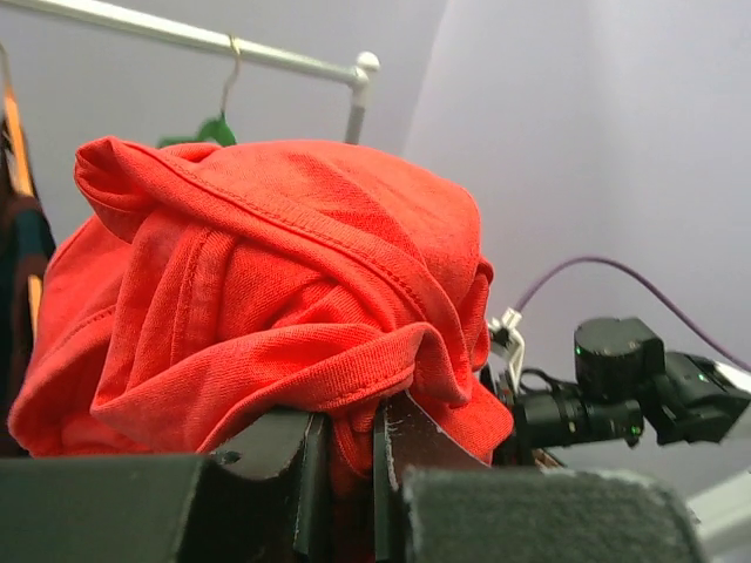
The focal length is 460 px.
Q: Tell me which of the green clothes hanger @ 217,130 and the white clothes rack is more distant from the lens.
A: the white clothes rack
